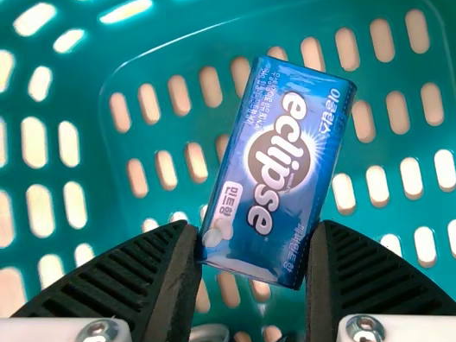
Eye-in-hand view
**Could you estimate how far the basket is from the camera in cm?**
18.6 cm.

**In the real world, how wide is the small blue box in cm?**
3.8 cm.

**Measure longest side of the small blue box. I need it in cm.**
7.5 cm.

